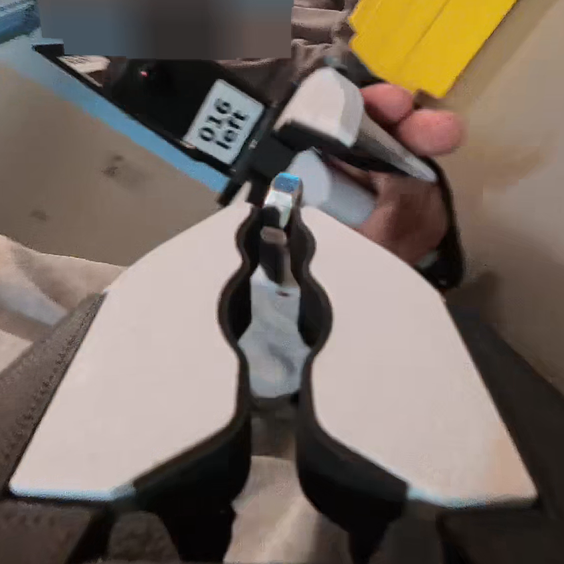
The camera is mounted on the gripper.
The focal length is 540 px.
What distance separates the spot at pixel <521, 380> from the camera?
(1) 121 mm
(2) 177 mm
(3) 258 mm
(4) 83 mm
4
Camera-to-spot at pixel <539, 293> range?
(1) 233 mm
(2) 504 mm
1
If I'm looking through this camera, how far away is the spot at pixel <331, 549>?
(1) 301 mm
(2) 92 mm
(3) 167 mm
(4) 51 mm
1
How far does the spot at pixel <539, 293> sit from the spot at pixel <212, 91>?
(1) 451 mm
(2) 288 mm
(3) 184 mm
3
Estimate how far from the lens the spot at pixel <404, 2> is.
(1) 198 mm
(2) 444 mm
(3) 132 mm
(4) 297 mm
2
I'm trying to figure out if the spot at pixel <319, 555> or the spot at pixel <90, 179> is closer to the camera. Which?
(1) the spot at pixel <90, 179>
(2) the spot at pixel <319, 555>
2
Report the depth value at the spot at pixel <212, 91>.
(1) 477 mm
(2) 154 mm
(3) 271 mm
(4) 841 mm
3
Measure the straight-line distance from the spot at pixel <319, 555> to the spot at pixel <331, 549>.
7 mm
